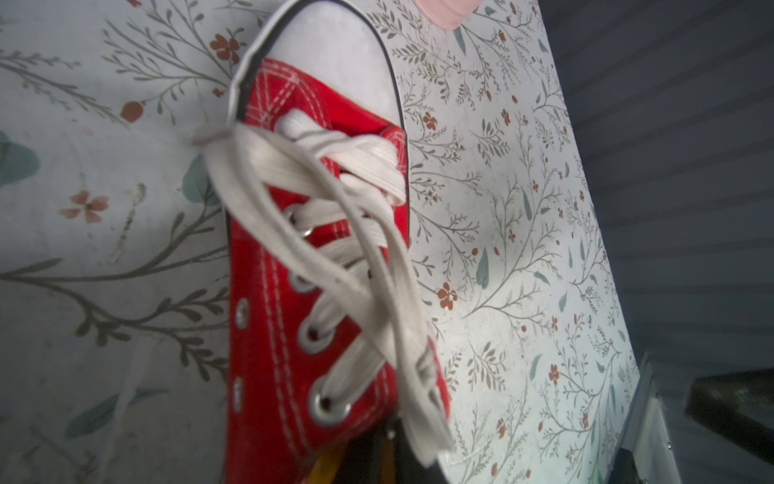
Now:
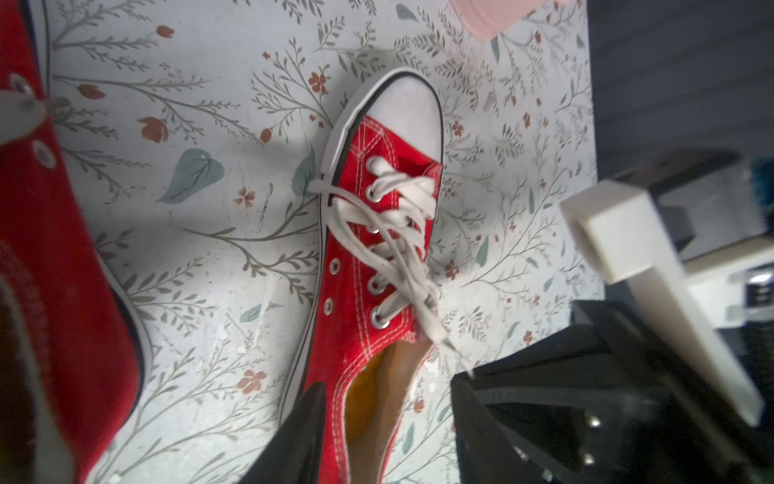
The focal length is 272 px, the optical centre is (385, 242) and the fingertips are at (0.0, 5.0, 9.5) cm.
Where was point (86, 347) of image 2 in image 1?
out of view
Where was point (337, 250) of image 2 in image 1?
[244, 280]
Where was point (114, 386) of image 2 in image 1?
out of view
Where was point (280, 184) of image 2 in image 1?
[161, 185]
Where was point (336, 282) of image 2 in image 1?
[243, 344]
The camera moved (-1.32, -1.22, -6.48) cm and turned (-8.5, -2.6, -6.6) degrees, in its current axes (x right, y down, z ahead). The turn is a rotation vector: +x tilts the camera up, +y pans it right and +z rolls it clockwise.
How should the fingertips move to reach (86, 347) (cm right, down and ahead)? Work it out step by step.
In image 1: out of view, so can't triangulate
Depth ≈ 8.3 cm
Right of the camera ≈ -9.2 cm
Down from the camera ≈ 3.0 cm
From the fingertips = (right, down, depth) − fingertips = (-9.2, 3.0, 8.3) − (0.0, 5.0, 9.5) = (-9.2, -2.0, -1.2) cm
Between the fingers? no
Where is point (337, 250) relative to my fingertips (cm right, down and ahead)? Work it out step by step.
In image 1: (244, 280)
Lens distortion: small
Corrected for the turn = (244, 280) rotated by (8.5, 2.6, 6.6) degrees = (259, 224)
Parallax in x = 259 − 337 = -78 px
Pixels from centre = 259 − 385 = -126 px
Depth = (focal length × move right − pixels from centre × move ahead) / parallax = (272 × (-1.32) − (-126) × (-6.48)) / (-78) = (-359.04 − 816.48) / (-78) = -1175.52 / (-78) = 15.1 cm
Right of the camera = (x − centre x) × depth / focal length = (337 − 385) × 15.1 / 272 = -2.7 cm
Down from the camera = (y − centre y) × depth / focal length = (250 − 242) × 15.1 / 272 = 0.4 cm
From the fingertips = (right, down, depth) − fingertips = (-2.7, 0.4, 15.1) − (0.0, 5.0, 9.5) = (-2.7, -4.6, 5.6) cm
Between the fingers? no
